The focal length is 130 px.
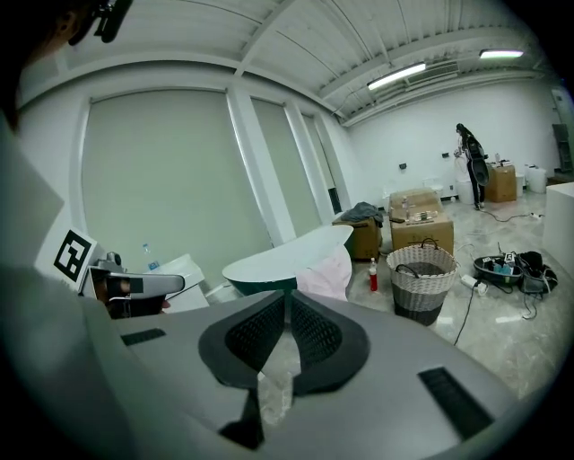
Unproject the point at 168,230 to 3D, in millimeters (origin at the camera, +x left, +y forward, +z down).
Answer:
(936, 853, 23)

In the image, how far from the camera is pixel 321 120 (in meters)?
2.268

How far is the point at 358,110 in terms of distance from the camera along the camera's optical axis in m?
2.737

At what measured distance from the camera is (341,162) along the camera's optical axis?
8.050 feet

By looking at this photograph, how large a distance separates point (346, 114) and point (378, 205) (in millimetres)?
2605

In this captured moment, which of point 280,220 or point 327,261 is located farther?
point 280,220

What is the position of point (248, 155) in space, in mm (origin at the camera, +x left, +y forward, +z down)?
(406, 1273, -738)

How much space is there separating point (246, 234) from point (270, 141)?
1229 mm

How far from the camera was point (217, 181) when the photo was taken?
3.771 ft

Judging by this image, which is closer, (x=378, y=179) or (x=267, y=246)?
(x=267, y=246)

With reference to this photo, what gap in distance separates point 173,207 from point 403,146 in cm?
430.4

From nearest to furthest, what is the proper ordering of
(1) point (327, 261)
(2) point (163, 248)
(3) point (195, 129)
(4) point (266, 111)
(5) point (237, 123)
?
1. (1) point (327, 261)
2. (2) point (163, 248)
3. (3) point (195, 129)
4. (5) point (237, 123)
5. (4) point (266, 111)

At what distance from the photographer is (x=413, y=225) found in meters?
0.921

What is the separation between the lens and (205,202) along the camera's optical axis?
1070 millimetres

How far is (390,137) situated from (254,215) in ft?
12.059

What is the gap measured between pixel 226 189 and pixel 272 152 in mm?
792

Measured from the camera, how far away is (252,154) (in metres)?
1.238

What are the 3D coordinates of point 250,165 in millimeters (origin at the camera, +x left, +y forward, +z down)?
(391, 1311, -642)

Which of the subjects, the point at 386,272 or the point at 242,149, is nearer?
the point at 386,272

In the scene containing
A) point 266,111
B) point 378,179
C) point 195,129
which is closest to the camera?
point 195,129

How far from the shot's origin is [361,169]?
324.7 centimetres

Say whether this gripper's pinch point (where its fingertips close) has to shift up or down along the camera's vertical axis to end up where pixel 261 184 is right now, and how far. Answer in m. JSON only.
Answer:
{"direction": "up", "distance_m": 0.478}

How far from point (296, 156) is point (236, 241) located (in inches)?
58.39

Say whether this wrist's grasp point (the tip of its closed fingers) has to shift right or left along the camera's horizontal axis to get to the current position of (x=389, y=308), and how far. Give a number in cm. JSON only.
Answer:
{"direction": "right", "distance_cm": 74.9}

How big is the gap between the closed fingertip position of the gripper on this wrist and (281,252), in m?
1.180

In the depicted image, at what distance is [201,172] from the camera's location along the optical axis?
105.0cm

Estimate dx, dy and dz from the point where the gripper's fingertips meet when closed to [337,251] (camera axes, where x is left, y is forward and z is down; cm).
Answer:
(-28.3, 61.9, 7.9)
